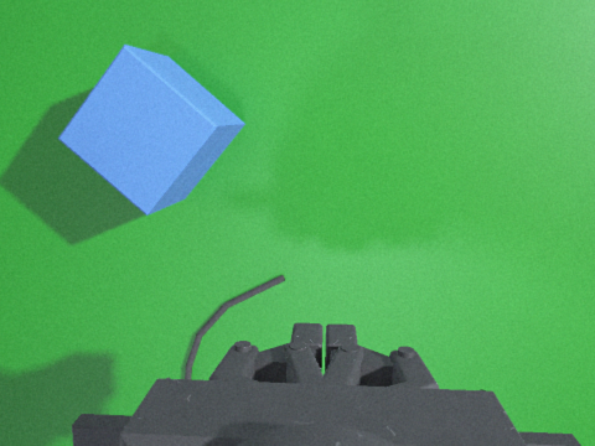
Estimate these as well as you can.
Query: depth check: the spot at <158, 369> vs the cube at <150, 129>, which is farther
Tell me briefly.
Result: The spot at <158, 369> is farther.
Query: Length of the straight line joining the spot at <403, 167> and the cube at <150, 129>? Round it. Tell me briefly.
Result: I'd say 12 centimeters.
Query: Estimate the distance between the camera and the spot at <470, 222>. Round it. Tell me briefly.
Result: Roughly 26 centimeters from the viewpoint.
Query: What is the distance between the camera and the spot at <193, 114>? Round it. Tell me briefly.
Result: Depth: 22 centimeters.
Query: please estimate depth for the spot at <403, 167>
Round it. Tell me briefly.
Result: Maybe 26 centimeters.
